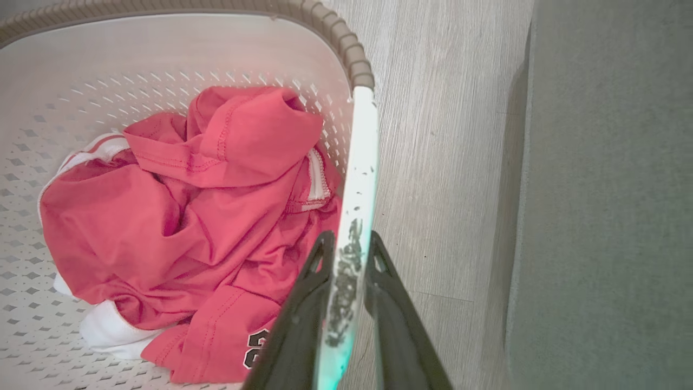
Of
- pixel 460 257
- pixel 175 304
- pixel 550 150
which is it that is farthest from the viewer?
pixel 460 257

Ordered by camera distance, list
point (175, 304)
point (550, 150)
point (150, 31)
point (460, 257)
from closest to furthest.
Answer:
point (150, 31)
point (175, 304)
point (550, 150)
point (460, 257)

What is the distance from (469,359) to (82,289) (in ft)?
1.513

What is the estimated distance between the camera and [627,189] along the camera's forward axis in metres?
0.167

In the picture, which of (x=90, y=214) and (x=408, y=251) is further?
(x=408, y=251)

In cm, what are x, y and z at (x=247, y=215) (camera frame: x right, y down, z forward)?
(-7.3, 1.7, 19.8)

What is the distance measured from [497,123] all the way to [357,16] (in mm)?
325

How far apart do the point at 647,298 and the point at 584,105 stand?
14.5 centimetres

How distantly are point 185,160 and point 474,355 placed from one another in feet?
1.473

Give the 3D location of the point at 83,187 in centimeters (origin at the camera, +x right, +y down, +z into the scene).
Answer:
(-19.8, -0.4, 19.7)

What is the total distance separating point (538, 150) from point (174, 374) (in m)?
0.344

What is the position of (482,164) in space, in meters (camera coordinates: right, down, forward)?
(0.223, -0.047, 0.437)

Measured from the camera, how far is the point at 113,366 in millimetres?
172

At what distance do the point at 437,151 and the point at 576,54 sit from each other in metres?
0.236

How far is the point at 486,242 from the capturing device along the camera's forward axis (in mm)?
412

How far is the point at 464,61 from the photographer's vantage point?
0.470 meters

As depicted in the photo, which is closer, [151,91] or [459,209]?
[151,91]

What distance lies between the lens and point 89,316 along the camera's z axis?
186mm

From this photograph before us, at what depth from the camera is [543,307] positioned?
22.0 cm

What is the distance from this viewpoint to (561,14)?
247 millimetres

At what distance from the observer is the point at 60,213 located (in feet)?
0.636

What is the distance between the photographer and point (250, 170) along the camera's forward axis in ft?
0.628

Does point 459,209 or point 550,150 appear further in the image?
point 459,209
